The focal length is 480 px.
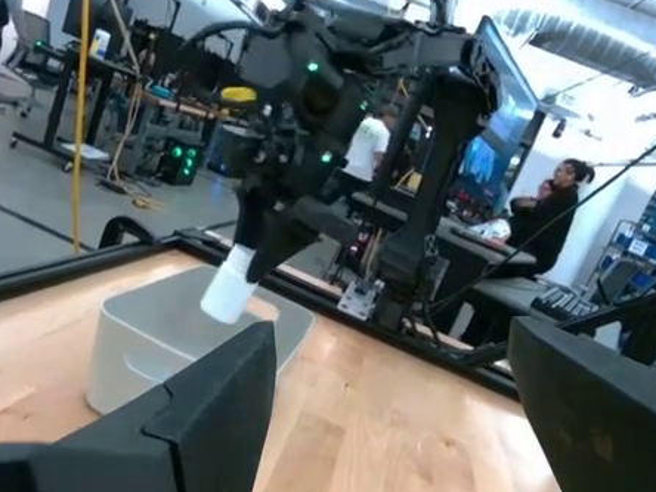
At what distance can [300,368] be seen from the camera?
567mm

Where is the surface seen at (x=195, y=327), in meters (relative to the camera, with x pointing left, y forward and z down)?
(0.146, 0.533, 0.090)

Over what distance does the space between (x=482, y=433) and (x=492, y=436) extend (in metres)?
0.015

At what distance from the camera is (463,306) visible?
126.5cm

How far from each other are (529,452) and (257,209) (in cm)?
45.1

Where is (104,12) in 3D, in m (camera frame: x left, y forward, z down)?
(1.912, 4.147, -1.998)

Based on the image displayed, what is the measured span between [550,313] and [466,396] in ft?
1.921

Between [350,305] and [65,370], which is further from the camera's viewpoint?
[350,305]

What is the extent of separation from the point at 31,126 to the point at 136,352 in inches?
203.15

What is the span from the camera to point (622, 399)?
0.066 meters

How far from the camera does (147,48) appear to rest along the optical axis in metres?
4.592

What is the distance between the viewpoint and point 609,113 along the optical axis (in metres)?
4.554

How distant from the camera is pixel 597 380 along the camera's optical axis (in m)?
0.072

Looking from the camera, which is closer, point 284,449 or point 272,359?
point 272,359

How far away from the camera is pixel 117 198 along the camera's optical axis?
13.456 ft

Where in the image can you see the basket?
[164,342]

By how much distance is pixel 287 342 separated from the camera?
0.510 metres

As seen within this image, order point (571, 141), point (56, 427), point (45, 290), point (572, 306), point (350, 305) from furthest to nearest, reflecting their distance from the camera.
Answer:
point (571, 141)
point (572, 306)
point (350, 305)
point (45, 290)
point (56, 427)
